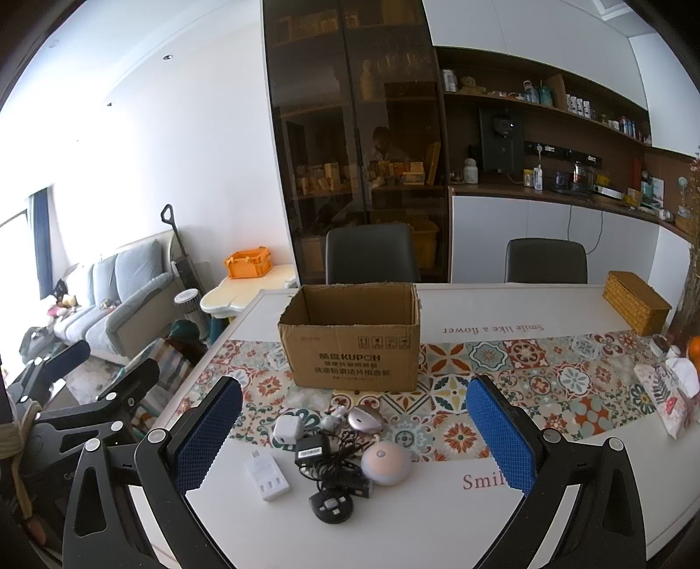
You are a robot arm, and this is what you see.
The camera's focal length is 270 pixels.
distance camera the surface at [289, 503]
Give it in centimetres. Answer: About 30.0 cm.
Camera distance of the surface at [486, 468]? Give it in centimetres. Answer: About 31.0 cm.
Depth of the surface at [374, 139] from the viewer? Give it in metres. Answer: I'd estimate 1.181 m.
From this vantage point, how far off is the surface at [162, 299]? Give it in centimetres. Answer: Maybe 176.2 cm.
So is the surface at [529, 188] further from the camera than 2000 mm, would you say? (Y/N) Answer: N.
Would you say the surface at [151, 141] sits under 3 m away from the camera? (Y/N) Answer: Y.
